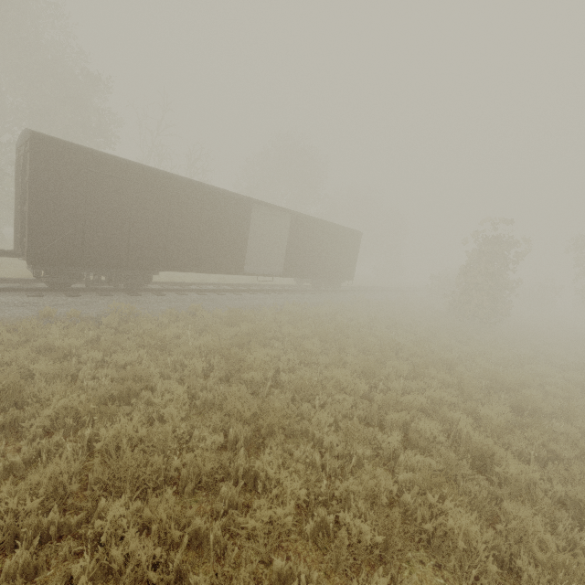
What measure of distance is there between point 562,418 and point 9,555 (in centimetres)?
1087

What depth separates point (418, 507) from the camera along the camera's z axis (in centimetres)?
401

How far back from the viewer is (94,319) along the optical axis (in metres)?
9.12

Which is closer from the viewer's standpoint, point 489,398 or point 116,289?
point 489,398

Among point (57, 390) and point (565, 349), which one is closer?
point (57, 390)

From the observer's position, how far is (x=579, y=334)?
2252cm

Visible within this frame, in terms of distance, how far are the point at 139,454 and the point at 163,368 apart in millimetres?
3069

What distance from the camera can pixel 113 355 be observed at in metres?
6.71

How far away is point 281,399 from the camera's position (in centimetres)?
620

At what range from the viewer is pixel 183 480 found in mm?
4000

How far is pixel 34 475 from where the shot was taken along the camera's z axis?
11.3 ft

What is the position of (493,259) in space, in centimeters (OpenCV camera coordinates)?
(1391, -231, 2028)

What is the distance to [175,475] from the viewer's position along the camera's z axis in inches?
157

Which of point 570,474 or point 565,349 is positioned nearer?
point 570,474

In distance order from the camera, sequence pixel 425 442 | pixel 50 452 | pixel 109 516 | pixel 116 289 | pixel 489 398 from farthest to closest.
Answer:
pixel 116 289 > pixel 489 398 > pixel 425 442 > pixel 50 452 > pixel 109 516

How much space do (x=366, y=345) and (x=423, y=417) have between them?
4.57m

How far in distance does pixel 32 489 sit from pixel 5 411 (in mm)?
2408

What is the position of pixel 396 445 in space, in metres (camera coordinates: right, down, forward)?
(1.84, 2.71, 5.18)

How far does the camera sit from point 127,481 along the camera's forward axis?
351 cm

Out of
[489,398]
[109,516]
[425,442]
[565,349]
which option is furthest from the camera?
[565,349]
